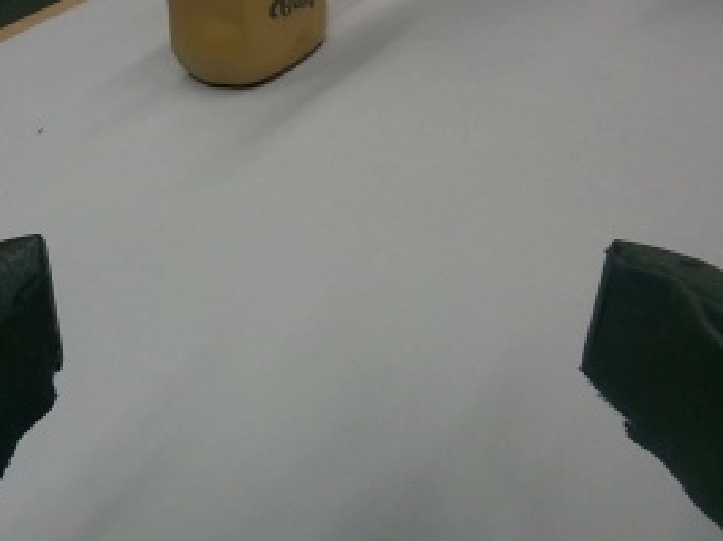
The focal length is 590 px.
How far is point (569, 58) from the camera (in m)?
0.27
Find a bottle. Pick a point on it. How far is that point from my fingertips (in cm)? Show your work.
Where the fingertips would meet: pixel (332, 298), depth ≈ 11.2 cm
Bottle: pixel (245, 6), depth ≈ 26.7 cm
Forward = object depth - fingertip depth = 26.7 - 11.2 = 15.5 cm
Right of the fingertips ≈ -2.5 cm
Down from the fingertips ≈ -13.0 cm
Total distance = √(forward² + right² + down²) = √(15.5² + (-2.5)² + (-13.0)²) = 20.4 cm
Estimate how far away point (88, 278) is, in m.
0.21
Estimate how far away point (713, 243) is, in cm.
17.7
